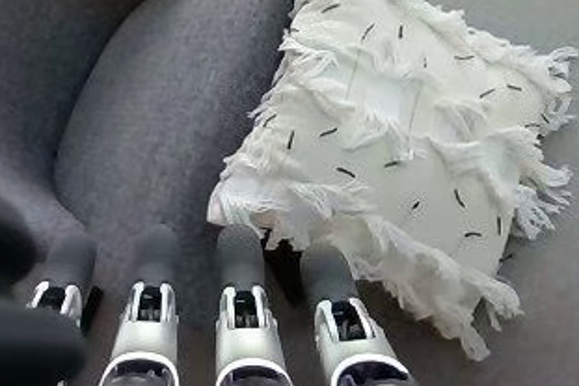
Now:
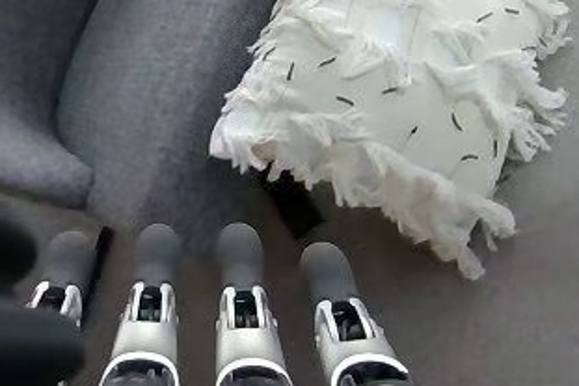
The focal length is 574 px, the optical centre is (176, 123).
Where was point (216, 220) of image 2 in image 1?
[210, 287]
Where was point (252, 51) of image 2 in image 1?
[252, 116]
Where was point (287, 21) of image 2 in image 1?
[289, 89]
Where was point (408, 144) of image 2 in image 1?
[409, 219]
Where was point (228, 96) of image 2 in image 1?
[227, 161]
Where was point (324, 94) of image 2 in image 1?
[325, 164]
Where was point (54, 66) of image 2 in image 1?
[55, 117]
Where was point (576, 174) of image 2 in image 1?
out of view
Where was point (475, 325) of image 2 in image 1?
out of view
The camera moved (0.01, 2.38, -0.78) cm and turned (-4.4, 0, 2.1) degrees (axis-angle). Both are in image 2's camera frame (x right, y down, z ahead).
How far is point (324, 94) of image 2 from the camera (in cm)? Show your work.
Match in image 1: (325, 164)
Lens distortion: small
With the camera's turn undone = (325, 164) rotated by (4.4, 0, -2.1) degrees = (325, 114)
Disparity in y = 114 - 94 = 20 px
Pixels from centre = 114 - 123 = -9 px
Depth = (focal length * move down - pixels from centre * move ahead) / disparity = (574 * 2.38 - (-9) * (-0.78)) / 20 = (1366.12 - 7.02) / 20 = 1359.1 / 20 = 68.0 cm
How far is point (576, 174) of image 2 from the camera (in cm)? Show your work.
Match in image 1: out of view, so can't triangulate
Depth by eye ≈ 72.8 cm
